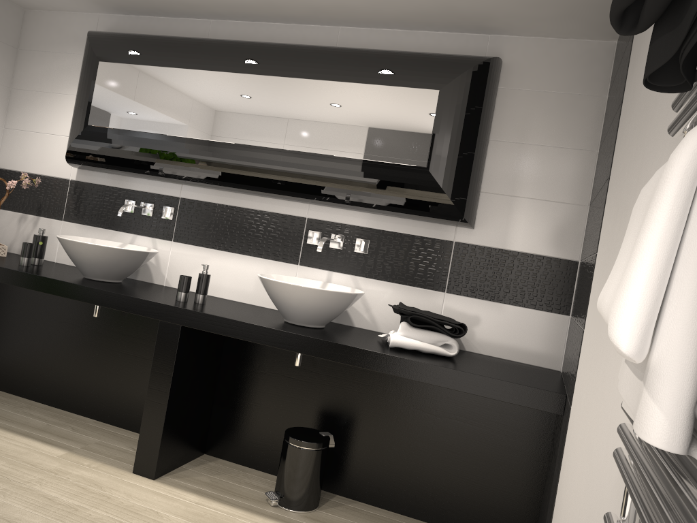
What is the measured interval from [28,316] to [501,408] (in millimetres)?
2917

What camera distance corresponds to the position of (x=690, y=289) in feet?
1.62

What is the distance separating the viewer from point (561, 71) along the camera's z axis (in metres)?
3.11

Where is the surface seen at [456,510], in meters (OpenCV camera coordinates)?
(0.53, 1.31, 2.95)

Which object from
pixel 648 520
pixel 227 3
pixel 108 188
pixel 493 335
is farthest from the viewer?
pixel 108 188

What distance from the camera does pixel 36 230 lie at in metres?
4.06

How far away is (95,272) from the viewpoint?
3.35 m

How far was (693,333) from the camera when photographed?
49 centimetres

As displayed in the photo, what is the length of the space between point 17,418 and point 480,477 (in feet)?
8.43

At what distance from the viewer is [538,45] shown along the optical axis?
124 inches

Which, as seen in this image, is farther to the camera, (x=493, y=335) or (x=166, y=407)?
(x=493, y=335)

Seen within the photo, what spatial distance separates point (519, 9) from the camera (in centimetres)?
288

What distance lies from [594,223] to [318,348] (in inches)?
51.1

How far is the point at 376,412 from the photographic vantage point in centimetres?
310

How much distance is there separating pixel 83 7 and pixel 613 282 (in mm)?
4164

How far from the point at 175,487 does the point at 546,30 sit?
2905 mm

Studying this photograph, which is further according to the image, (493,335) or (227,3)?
(227,3)

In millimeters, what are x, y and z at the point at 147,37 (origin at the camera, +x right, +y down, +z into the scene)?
(-1219, -1235, 3656)

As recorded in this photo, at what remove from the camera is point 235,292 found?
3.59 meters

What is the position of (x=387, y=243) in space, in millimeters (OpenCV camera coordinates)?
(216, 10, 3327)

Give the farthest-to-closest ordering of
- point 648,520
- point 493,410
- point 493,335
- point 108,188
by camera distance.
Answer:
point 108,188
point 493,335
point 493,410
point 648,520

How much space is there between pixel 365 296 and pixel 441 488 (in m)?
1.05

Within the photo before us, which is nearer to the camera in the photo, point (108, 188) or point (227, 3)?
point (227, 3)
